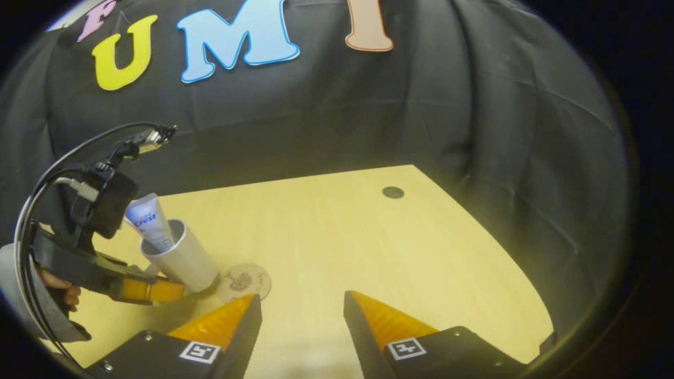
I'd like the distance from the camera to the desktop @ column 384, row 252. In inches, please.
Roughly 14.2in.
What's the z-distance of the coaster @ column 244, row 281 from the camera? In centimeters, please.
Roughly 29.1cm.
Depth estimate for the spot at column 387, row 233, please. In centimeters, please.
Roughly 40.4cm.
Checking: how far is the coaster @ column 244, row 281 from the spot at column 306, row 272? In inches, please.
Roughly 3.9in.
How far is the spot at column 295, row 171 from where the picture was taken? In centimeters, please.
Roughly 65.0cm.
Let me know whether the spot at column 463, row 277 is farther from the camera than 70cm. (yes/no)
No.
